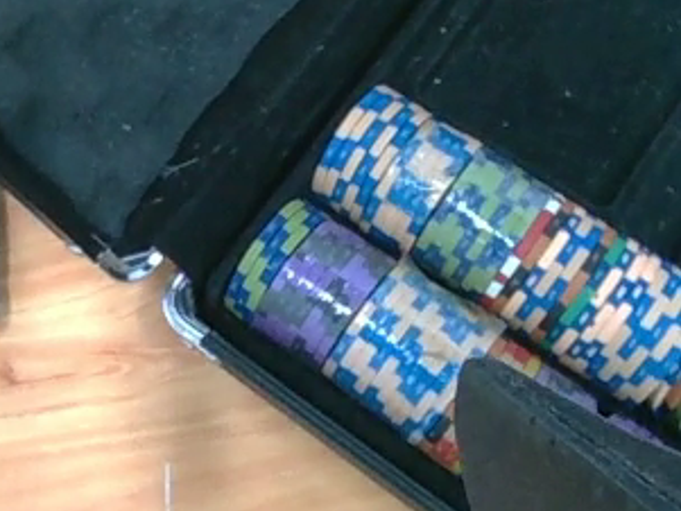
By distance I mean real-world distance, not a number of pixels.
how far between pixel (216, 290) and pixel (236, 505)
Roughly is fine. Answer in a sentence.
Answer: The actual distance between pixel (216, 290) and pixel (236, 505) is close to 7 cm.
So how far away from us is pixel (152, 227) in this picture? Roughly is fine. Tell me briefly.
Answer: Looking through the camera, pixel (152, 227) is about 28 cm away.
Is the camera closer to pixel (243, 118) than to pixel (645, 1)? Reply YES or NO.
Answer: YES
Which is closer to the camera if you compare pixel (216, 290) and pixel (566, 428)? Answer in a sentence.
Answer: When pixel (216, 290) and pixel (566, 428) are compared by distance to the camera, the closer is pixel (566, 428).
